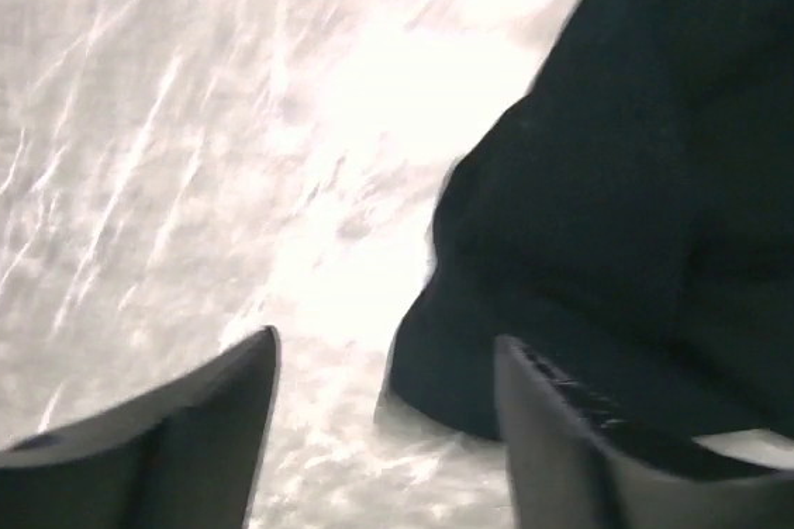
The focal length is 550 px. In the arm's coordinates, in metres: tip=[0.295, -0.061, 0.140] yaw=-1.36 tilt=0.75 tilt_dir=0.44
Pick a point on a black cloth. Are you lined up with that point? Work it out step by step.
Black cloth: pixel (658, 207)
Going straight down, the gripper lands at: (449, 279)
Offset right in the image ≈ 0.090 m
Offset up in the image ≈ 0.036 m
Image right, in the arm's axes = (cos(yaw), sin(yaw)) = (cos(-1.36), sin(-1.36)) = (0.209, -0.978)
Image up, in the arm's axes = (-sin(yaw), cos(yaw)) = (0.978, 0.209)
Move = offset right × image right + offset up × image up = 0.090 × (0.209, -0.978) + 0.036 × (0.978, 0.209) = (0.054, -0.080) m
Goal = tip + move = (0.295, -0.061) + (0.054, -0.080) = (0.349, -0.141) m
Distance to move = √(0.054² + (-0.080)²) = 0.097 m
Lined up (within 0.02 m)? 0.097 ≥ 0.02, so no
